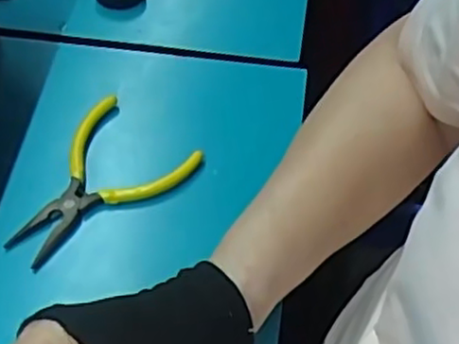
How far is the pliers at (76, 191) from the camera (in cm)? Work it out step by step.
Opposite edges: (110, 94), (13, 246)
Actual size across the line of sight ~ 11.1 cm
Apparent size = sqrt((110 - 13)**2 + (246 - 94)**2) = 180 px
Focal length ~ 700 px
Distance = focal length * actual size / apparent size = 700 * 11.1 / 180 = 43.2 cm
